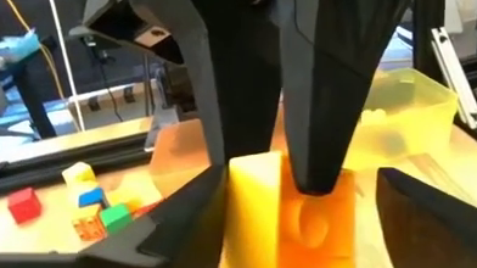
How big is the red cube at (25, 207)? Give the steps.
True size ≈ 4.0 cm
Opposite edges: (19, 192), (30, 220)
Size in the image = √((30 - 19)² + (220 - 192)²) = 30 px
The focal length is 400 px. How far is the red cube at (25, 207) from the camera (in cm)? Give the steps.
Depth = focal length × true size / size in the image = 400 × 4.0 / 30 = 53.3 cm
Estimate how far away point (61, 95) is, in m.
2.414
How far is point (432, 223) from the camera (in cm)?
7.4
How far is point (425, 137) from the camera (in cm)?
47.9
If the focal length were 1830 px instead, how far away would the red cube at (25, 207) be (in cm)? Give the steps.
Depth = focal length × true size / size in the image = 1830 × 4.0 / 30 = 244.0 cm
